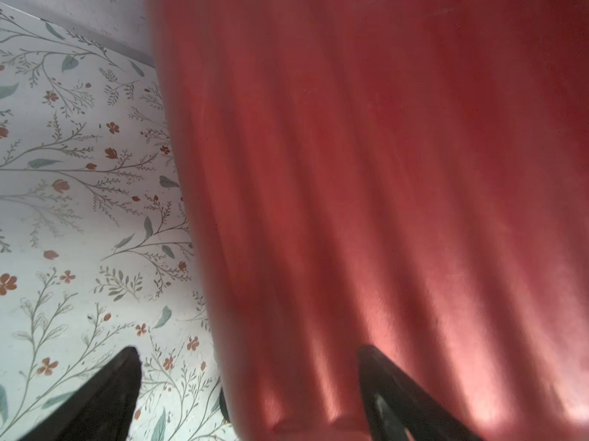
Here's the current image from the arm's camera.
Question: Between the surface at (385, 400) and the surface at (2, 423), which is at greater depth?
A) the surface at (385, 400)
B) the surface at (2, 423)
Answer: B

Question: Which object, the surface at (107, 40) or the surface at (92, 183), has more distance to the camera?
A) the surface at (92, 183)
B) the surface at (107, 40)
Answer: B

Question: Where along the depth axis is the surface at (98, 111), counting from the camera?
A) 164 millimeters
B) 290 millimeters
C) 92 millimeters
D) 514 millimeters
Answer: B

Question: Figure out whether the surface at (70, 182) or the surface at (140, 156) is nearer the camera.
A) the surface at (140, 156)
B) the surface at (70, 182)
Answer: B

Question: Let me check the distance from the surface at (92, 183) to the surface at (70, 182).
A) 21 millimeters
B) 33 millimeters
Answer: A

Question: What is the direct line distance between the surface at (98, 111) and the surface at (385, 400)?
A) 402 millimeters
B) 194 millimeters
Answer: A

